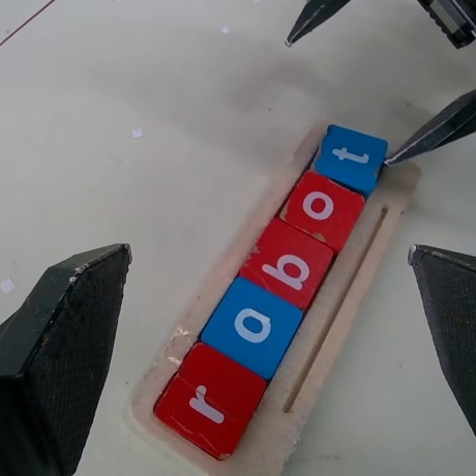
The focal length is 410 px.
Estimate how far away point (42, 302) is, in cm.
6.9
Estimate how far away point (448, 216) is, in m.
0.20
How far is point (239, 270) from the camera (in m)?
0.17
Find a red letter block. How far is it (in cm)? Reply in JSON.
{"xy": [288, 263], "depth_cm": 16.8}
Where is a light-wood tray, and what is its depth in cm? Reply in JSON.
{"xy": [271, 437], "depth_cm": 14.4}
